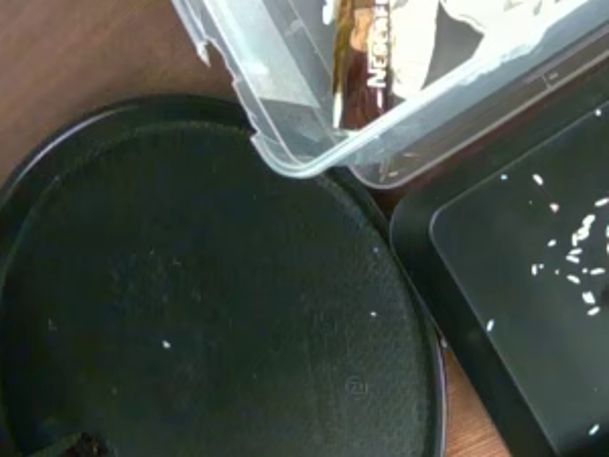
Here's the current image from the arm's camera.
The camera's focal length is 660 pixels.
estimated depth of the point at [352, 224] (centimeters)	38.8
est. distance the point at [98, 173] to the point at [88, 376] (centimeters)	14.0
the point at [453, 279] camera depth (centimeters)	36.4
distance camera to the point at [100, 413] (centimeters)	48.4
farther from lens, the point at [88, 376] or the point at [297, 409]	point at [88, 376]
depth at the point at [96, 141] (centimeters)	46.8
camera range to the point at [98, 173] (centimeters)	47.5
